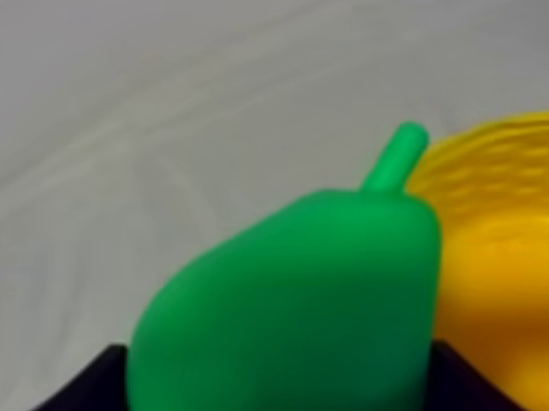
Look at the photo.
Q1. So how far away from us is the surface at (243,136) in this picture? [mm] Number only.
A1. 458

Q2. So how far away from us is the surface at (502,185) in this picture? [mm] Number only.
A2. 344

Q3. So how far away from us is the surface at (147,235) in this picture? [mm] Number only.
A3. 447

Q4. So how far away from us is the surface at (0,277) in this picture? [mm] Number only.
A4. 478

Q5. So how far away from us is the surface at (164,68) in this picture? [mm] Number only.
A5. 499

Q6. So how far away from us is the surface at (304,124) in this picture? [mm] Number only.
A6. 445

